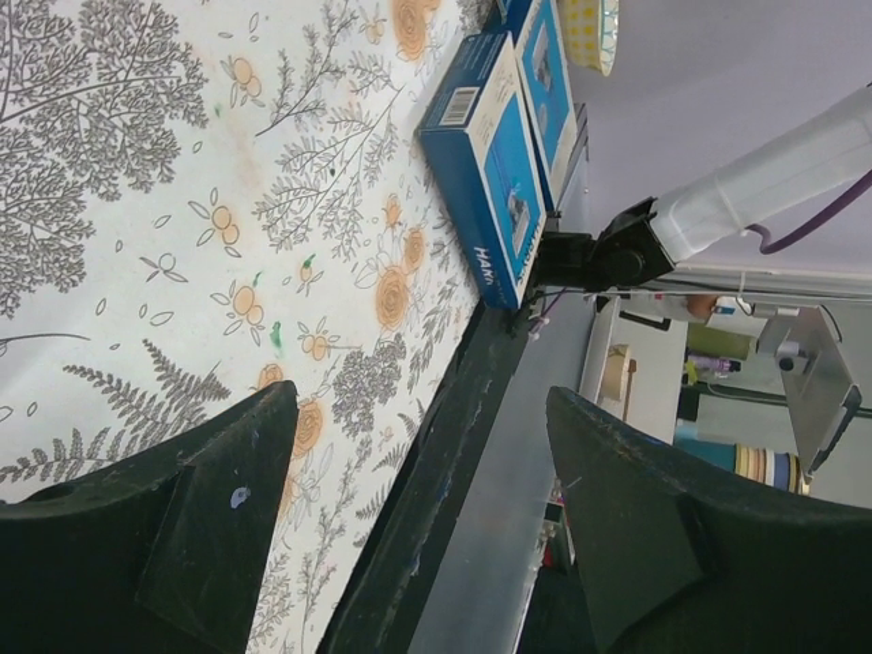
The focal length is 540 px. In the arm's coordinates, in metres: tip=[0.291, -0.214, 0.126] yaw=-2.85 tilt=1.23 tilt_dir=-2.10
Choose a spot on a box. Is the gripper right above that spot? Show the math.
Box: pixel (473, 132)
Spot straight below the gripper: (157, 356)
Gap right in the picture ≈ 0.207 m
Gap up in the picture ≈ 0.109 m
Picture right, in the arm's axes = (cos(yaw), sin(yaw)) = (cos(-2.85), sin(-2.85)) = (-0.958, -0.287)
Picture up, in the arm's axes = (-sin(yaw), cos(yaw)) = (0.287, -0.958)
Move = gap right · picture right + gap up · picture up = 0.207 · (-0.958, -0.287) + 0.109 · (0.287, -0.958) = (-0.167, -0.164) m
New position = tip + move = (0.291, -0.214) + (-0.167, -0.164) = (0.124, -0.378) m
Distance to move = √((-0.167)² + (-0.164)²) = 0.234 m
Lined up (within 0.02 m)? 0.234 ≥ 0.02, so no
